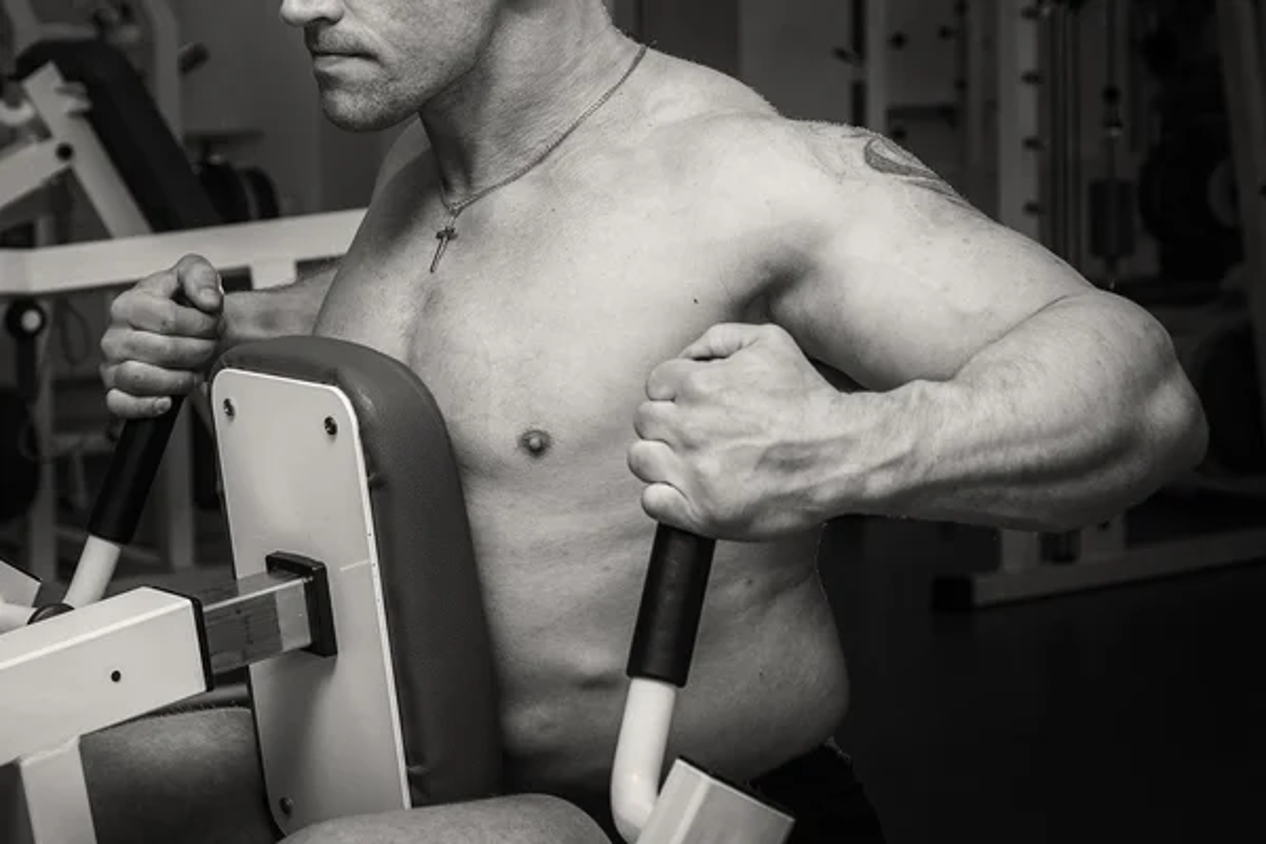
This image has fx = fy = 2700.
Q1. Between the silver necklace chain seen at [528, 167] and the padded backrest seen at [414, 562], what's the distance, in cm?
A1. 36.2 cm

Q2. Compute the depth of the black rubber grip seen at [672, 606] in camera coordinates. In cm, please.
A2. Estimated at 160.1 cm.

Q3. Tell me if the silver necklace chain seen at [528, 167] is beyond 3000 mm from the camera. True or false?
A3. false

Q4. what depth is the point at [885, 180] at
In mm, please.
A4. 1871 mm.

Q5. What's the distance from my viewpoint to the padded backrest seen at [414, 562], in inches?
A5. The depth is 70.4 in.

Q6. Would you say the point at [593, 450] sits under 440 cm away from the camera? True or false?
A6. true

